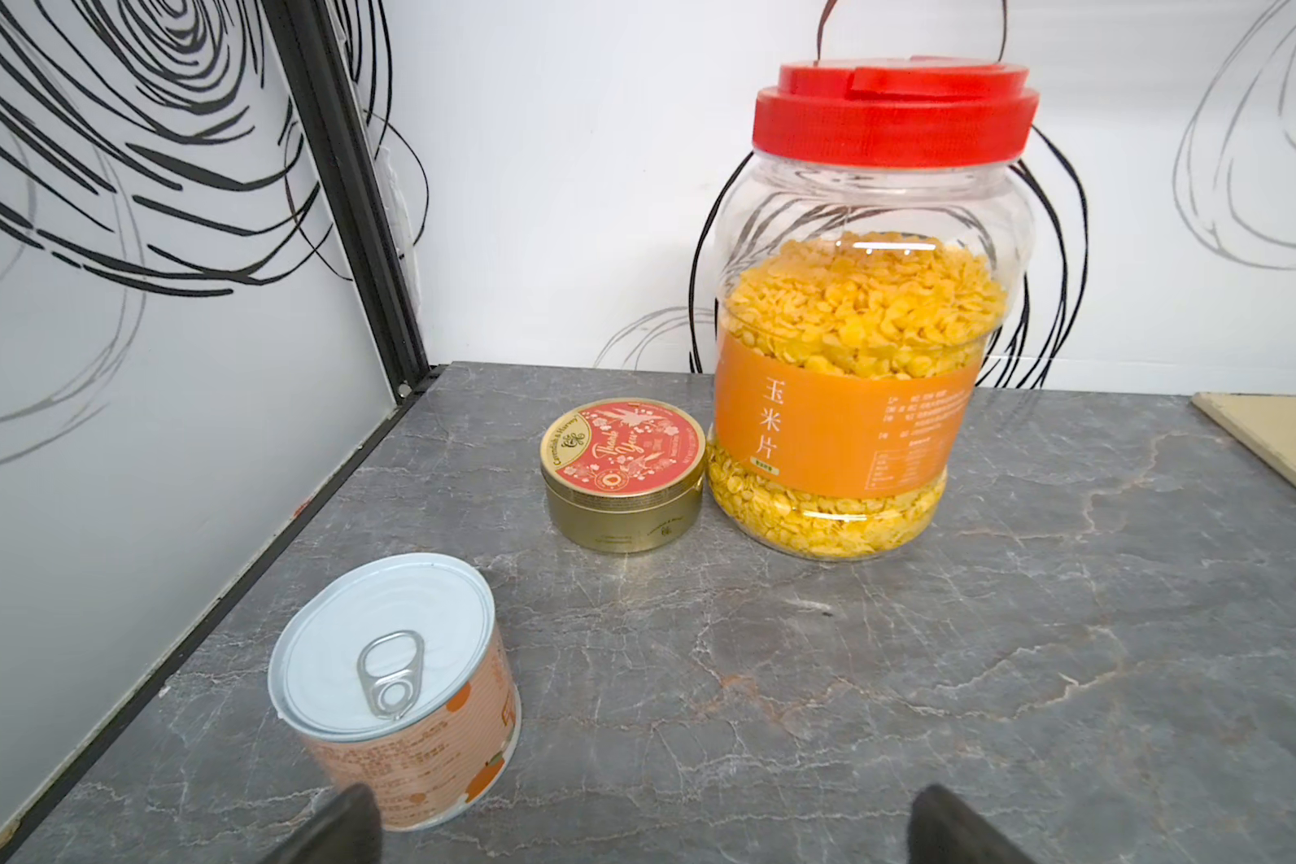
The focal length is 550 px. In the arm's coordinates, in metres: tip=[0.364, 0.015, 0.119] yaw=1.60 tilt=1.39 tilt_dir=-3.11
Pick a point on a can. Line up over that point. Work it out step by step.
Can: pixel (394, 676)
Where the gripper would land: below the picture
Offset right in the picture ≈ -0.085 m
Offset up in the picture ≈ 0.067 m
Picture right, in the arm's axes = (cos(yaw), sin(yaw)) = (cos(1.60), sin(1.60)) = (-0.029, 1.000)
Picture up, in the arm's axes = (-sin(yaw), cos(yaw)) = (-1.000, -0.029)
Move = offset right × picture right + offset up × picture up = -0.085 × (-0.029, 1.000) + 0.067 × (-1.000, -0.029) = (-0.065, -0.087) m
Target = tip + move = (0.364, 0.015) + (-0.065, -0.087) = (0.299, -0.072) m
Distance to move = √((-0.065)² + (-0.087)²) = 0.109 m
Already lined up (within 0.02 m)? 0.109 ≥ 0.02, so no
